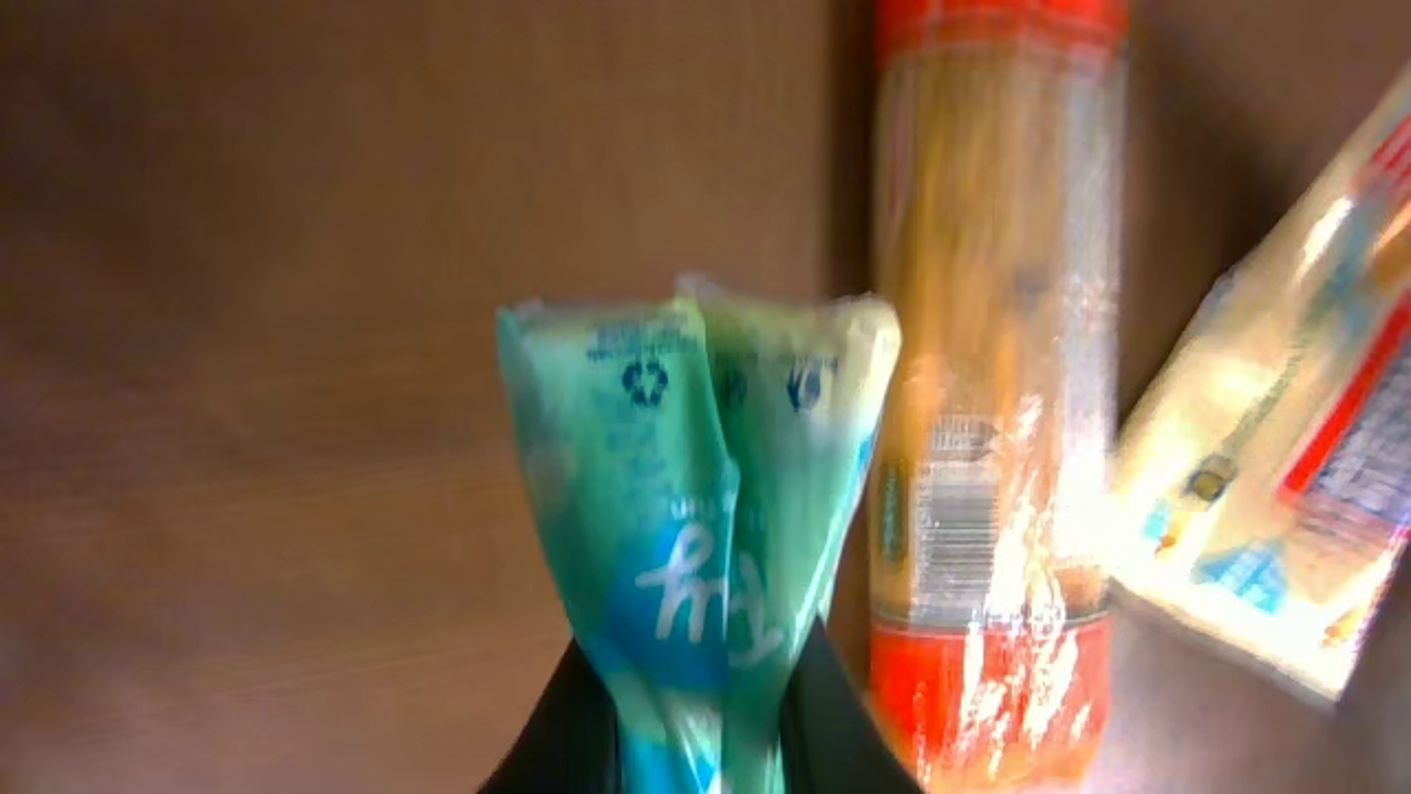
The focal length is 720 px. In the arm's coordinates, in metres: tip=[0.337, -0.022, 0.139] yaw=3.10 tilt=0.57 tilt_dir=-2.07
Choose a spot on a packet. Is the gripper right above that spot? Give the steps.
Packet: pixel (1266, 440)
Where the gripper would land: (584, 518)
Gap right in the picture ≈ 0.255 m
Gap up in the picture ≈ 0.029 m
Picture right, in the arm's axes = (cos(yaw), sin(yaw)) = (cos(3.10), sin(3.10)) = (-0.999, 0.042)
Picture up, in the arm's axes = (-sin(yaw), cos(yaw)) = (-0.042, -0.999)
Move = gap right · picture right + gap up · picture up = 0.255 · (-0.999, 0.042) + 0.029 · (-0.042, -0.999) = (-0.256, -0.018) m
New position = tip + move = (0.337, -0.022) + (-0.256, -0.018) = (0.081, -0.040) m
Distance to move = √((-0.256)² + (-0.018)²) = 0.257 m
Lined up (within 0.02 m)? 0.257 ≥ 0.02, so no
